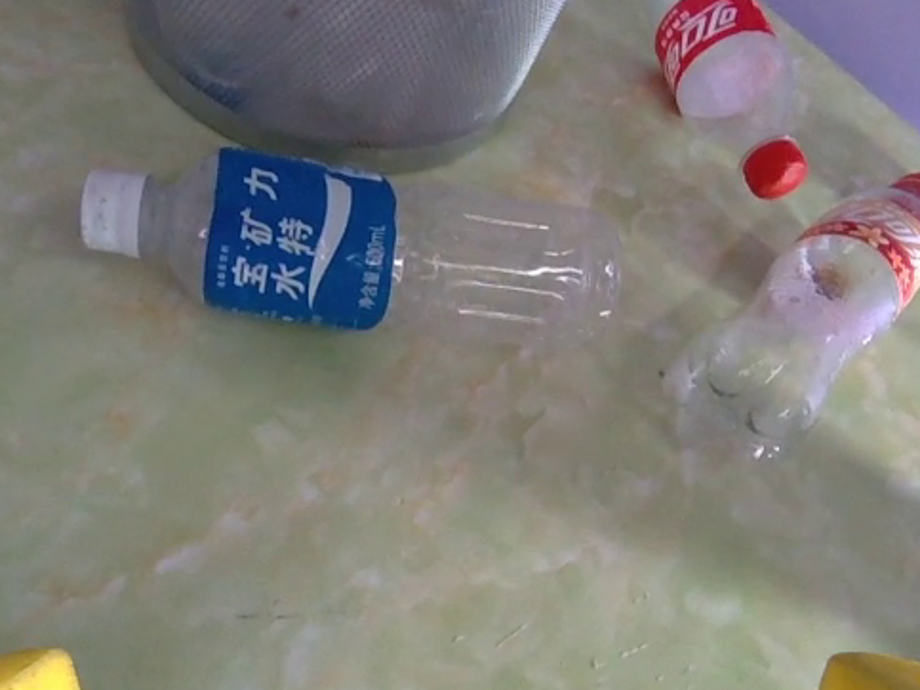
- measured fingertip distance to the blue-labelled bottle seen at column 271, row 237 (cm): 20.5
